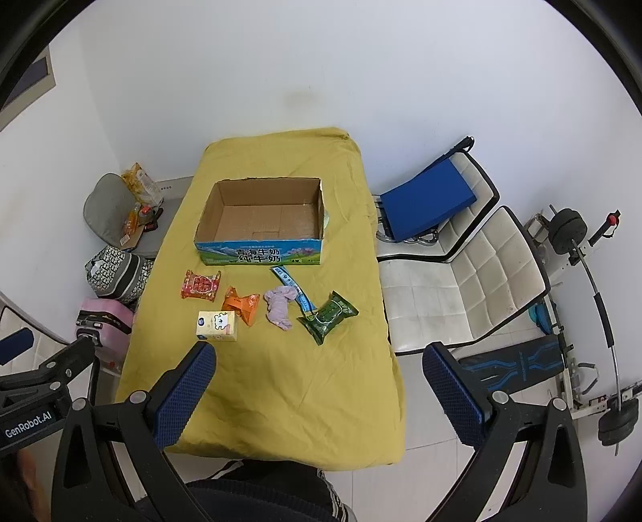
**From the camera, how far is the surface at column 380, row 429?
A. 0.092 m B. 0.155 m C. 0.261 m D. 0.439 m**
D

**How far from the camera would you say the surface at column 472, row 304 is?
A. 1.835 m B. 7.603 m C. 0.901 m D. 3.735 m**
C

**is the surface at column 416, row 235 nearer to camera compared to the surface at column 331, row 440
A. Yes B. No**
B

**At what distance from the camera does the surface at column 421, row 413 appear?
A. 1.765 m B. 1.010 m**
B

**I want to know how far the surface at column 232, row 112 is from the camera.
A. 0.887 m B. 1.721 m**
A

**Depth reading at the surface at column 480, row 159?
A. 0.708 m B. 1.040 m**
B

